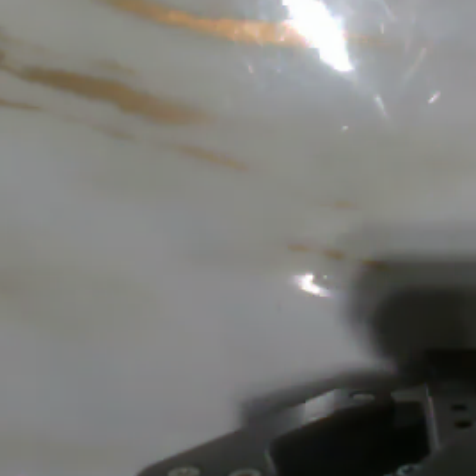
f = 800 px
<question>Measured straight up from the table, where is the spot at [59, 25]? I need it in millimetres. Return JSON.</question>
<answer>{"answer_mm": 0}</answer>
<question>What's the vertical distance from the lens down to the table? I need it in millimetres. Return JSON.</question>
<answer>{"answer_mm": 215}</answer>
